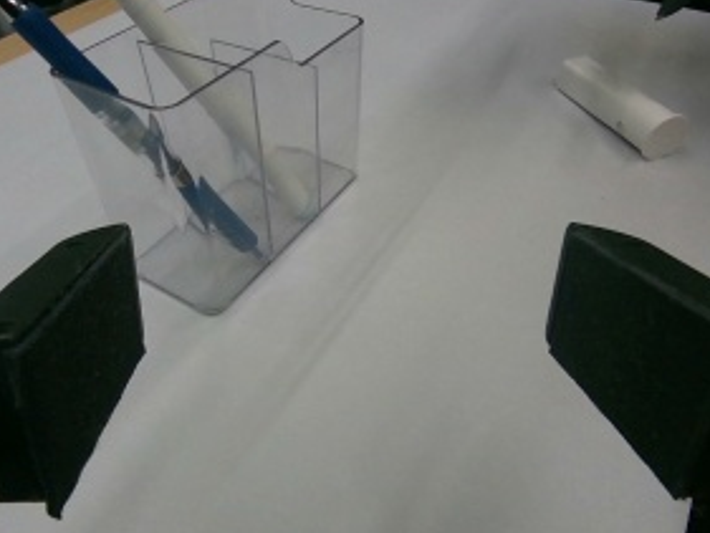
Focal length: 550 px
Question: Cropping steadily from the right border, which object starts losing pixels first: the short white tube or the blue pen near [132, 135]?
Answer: the short white tube

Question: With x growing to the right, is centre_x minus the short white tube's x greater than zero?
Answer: no

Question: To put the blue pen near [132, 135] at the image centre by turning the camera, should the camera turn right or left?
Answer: left

